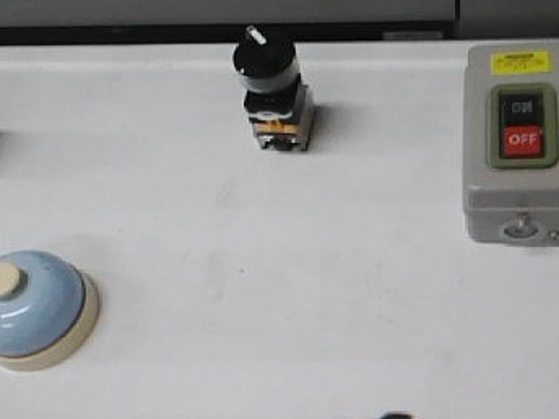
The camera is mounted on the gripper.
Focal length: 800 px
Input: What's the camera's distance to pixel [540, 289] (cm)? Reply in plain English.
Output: As far as I can tell, pixel [540, 289] is 39.3cm from the camera.
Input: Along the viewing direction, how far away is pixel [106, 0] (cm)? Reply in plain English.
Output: The distance between the lens and pixel [106, 0] is 54.6cm.
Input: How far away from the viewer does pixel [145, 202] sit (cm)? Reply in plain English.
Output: The distance from the camera to pixel [145, 202] is 48.0cm.
